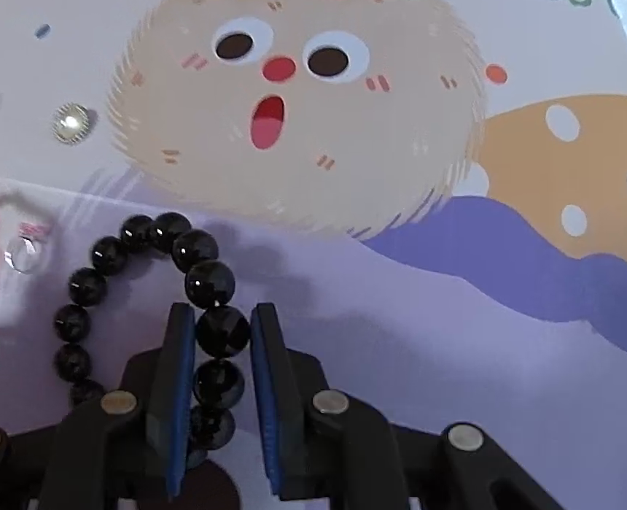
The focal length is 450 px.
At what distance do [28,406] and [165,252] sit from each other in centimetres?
9.0

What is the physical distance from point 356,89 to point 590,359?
145 mm

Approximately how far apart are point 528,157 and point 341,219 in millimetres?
83

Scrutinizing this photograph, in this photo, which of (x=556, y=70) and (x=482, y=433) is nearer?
(x=482, y=433)

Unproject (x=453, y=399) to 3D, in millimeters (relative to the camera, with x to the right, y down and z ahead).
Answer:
(50, 50, 145)

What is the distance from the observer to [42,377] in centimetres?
15.3

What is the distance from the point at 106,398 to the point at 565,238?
164mm

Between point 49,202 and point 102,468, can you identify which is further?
point 49,202

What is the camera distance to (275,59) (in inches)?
7.25

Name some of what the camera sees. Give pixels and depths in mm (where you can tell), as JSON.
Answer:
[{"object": "cartoon-print mat", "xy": [367, 133], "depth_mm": 172}, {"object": "black bead bracelet", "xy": [146, 240]}]

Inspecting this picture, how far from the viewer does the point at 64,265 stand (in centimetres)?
16.5

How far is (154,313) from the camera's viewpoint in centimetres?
15.8

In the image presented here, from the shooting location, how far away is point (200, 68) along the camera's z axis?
0.186 m

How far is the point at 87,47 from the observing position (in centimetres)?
19.6

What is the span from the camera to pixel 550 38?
180mm

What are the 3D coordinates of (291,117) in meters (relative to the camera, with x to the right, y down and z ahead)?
(-0.008, -0.056, 0.176)

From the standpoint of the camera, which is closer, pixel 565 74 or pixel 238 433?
pixel 238 433

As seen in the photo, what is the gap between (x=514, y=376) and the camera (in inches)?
5.74
